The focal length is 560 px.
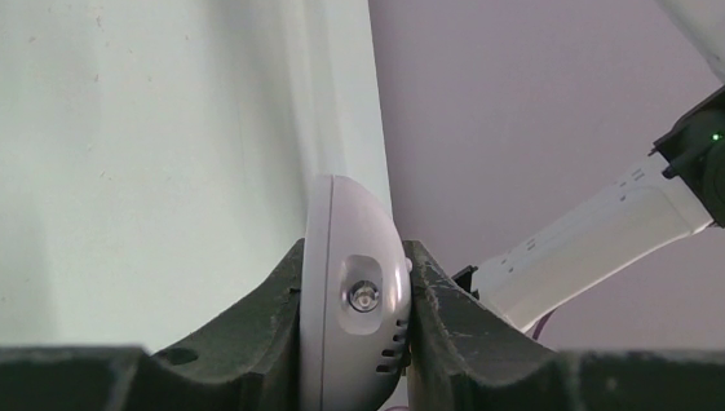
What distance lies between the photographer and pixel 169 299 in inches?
11.65

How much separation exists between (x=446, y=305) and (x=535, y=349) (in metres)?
0.022

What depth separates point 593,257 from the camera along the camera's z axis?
17.55 inches

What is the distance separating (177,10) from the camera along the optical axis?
32.4 centimetres

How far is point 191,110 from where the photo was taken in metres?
0.329

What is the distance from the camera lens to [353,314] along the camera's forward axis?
0.311ft

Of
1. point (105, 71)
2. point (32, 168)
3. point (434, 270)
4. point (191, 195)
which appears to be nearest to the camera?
point (434, 270)

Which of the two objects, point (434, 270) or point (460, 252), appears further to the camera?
point (460, 252)

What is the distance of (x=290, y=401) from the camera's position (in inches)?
3.71

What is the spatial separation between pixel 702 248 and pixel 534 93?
1.004ft

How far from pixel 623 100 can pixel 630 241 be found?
382mm

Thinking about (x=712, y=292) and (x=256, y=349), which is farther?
(x=712, y=292)

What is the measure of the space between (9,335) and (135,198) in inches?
3.49

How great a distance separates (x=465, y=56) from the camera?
31.17 inches

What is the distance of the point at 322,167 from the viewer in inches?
21.25

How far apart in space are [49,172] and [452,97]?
0.648 metres

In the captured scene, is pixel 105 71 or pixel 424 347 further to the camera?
pixel 105 71

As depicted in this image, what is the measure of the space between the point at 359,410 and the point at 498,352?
0.031 m

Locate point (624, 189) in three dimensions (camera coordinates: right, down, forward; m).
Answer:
(0.207, -0.013, 0.434)

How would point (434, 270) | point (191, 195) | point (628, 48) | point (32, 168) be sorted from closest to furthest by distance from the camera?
point (434, 270) < point (32, 168) < point (191, 195) < point (628, 48)

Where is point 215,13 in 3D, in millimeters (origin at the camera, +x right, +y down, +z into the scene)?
(-98, -128, 366)

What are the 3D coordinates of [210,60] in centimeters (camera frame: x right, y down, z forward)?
(-9.8, -9.3, 35.4)

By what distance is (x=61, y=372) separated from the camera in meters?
0.034
